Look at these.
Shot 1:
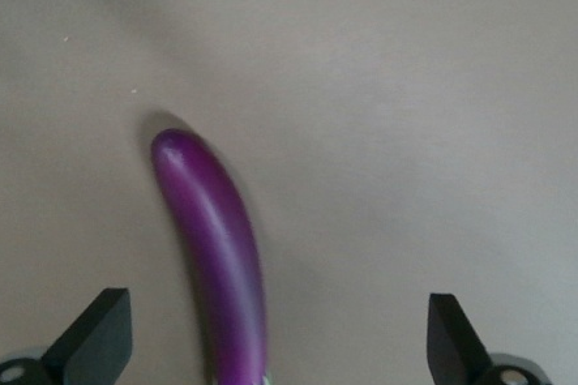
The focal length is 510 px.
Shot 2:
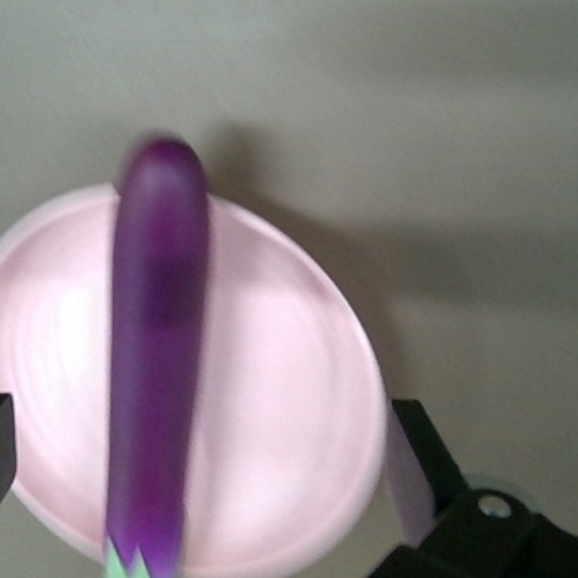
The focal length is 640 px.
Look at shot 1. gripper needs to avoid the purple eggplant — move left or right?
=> Right.
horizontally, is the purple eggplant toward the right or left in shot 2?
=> Left.
